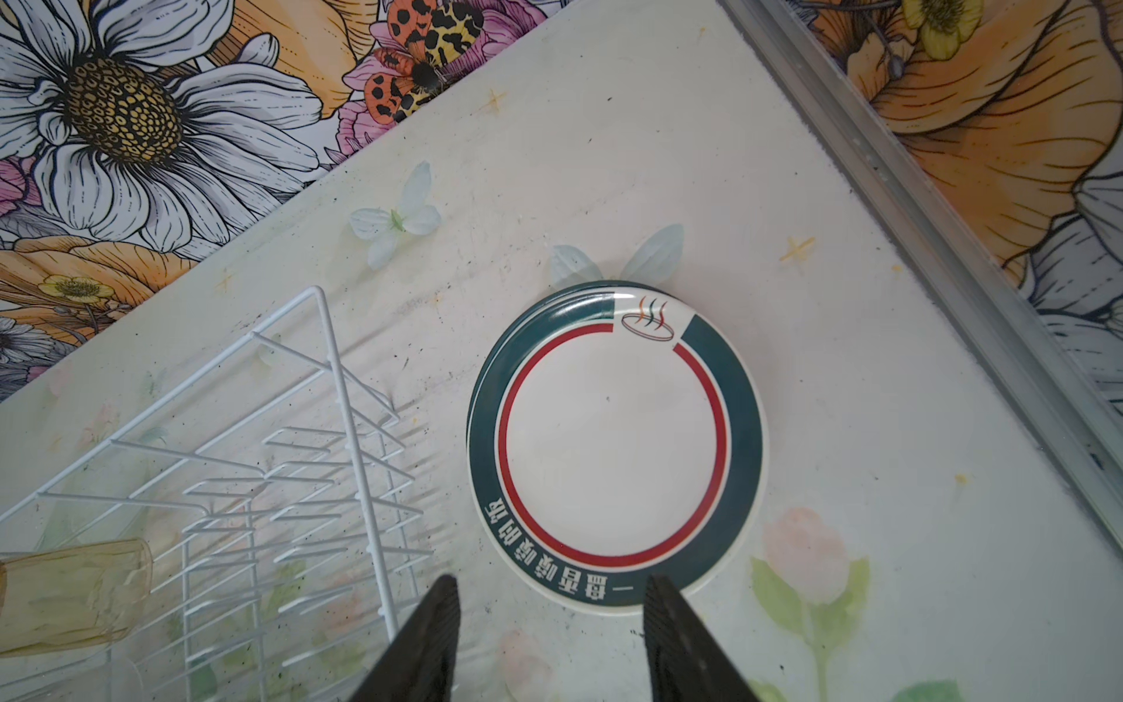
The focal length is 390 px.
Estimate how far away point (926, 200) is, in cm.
27.6
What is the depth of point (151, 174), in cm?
42.2
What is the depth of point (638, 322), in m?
0.252
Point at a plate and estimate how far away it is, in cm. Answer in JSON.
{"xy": [617, 437], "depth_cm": 24.9}
